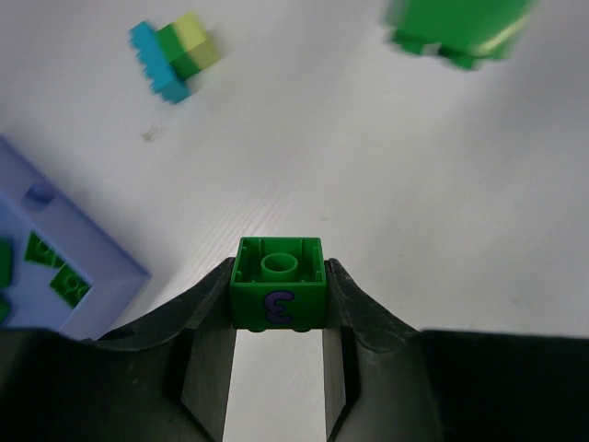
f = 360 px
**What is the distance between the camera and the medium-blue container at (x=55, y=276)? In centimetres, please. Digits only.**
30.3

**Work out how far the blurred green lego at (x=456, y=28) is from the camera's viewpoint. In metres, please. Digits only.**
0.093

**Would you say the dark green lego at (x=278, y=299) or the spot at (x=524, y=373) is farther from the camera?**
dark green lego at (x=278, y=299)

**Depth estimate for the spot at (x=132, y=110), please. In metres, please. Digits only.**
0.335

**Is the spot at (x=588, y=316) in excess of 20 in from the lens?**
no

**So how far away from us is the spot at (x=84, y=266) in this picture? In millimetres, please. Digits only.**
250

